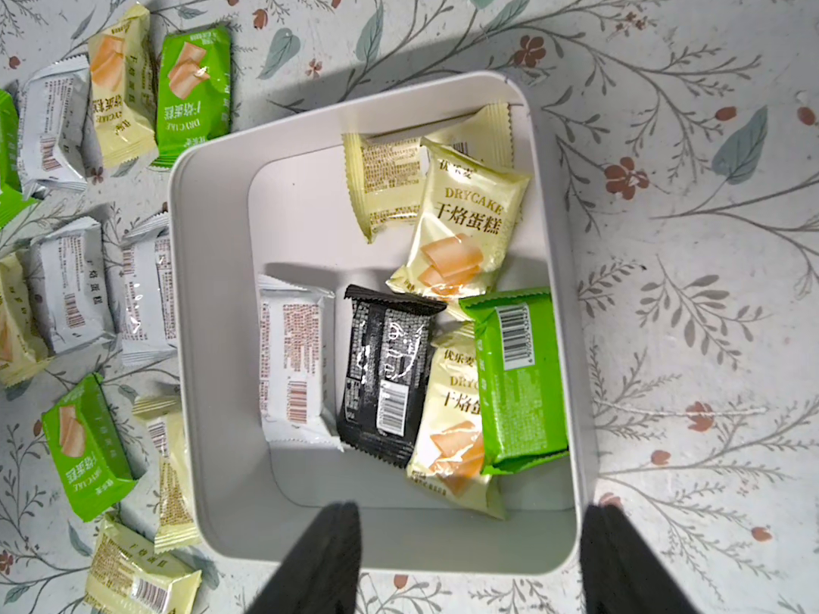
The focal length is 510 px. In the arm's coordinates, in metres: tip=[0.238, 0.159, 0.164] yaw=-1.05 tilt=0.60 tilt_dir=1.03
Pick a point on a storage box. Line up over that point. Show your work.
Storage box: pixel (400, 554)
Going straight down, the gripper lands at: (564, 401)
Error right in the image: about -0.073 m
Error up in the image: about -0.069 m
Image right, in the arm's axes = (cos(yaw), sin(yaw)) = (cos(-1.05), sin(-1.05)) = (0.498, -0.867)
Image up, in the arm's axes = (-sin(yaw), cos(yaw)) = (0.867, 0.498)
Move = error right * image right + error up * image up = -0.073 * (0.498, -0.867) + (-0.069) * (0.867, 0.498) = (-0.096, 0.029) m
Target = tip + move = (0.238, 0.159) + (-0.096, 0.029) = (0.142, 0.188) m
Length of the move = sqrt((-0.096)^2 + 0.029^2) = 0.100 m
Lined up before the move (within 0.02 m)? 0.100 >= 0.02, so no
